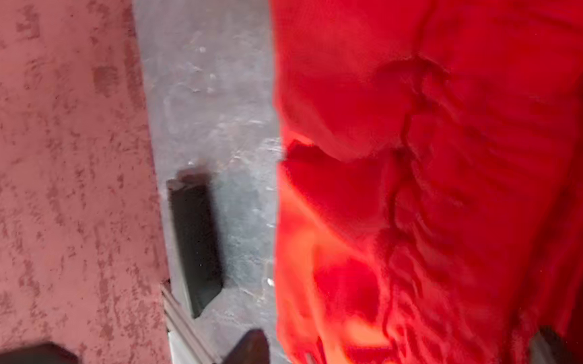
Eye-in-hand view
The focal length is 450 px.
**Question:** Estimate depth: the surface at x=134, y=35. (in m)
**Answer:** About 0.715 meters.

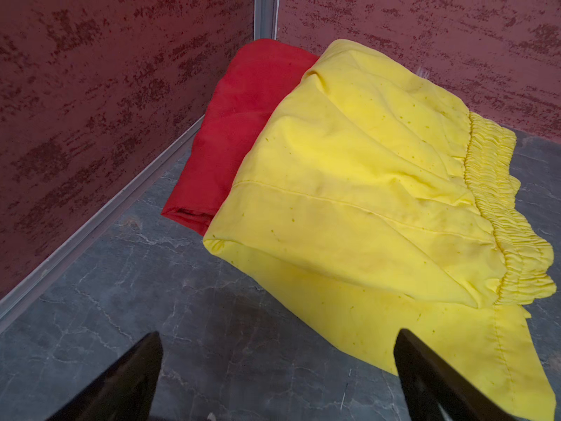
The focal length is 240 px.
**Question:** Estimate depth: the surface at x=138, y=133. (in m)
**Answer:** About 0.287 meters.

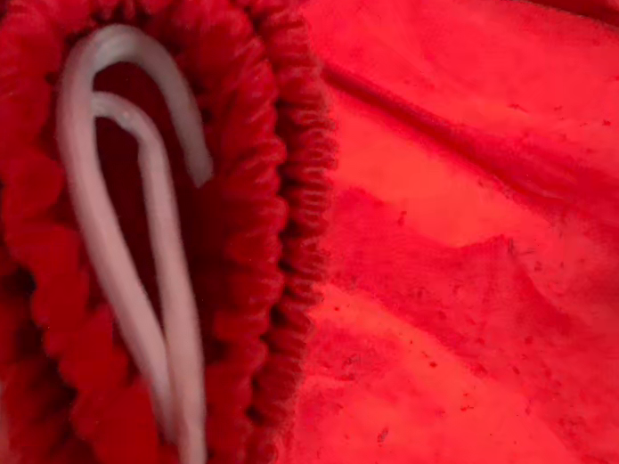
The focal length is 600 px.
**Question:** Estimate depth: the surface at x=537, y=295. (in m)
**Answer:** About 0.335 meters.

